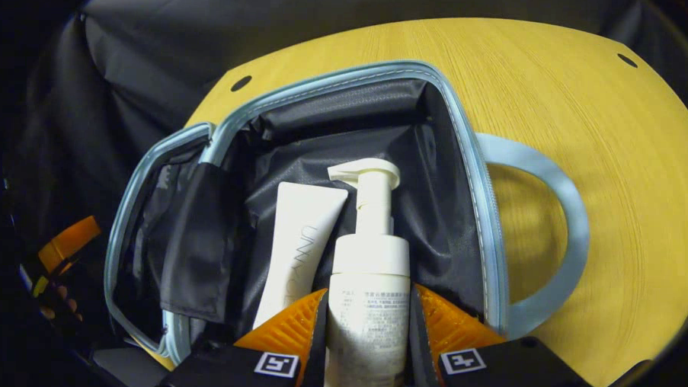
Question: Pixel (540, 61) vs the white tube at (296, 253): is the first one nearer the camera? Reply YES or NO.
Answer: NO

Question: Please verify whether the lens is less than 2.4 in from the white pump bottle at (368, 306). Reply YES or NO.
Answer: NO

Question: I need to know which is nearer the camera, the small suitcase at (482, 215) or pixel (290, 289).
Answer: the small suitcase at (482, 215)

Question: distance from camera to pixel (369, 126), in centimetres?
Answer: 23.3 cm

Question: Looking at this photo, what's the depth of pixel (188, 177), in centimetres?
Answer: 28.9 cm

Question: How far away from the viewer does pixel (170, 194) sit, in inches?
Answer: 11.7 in

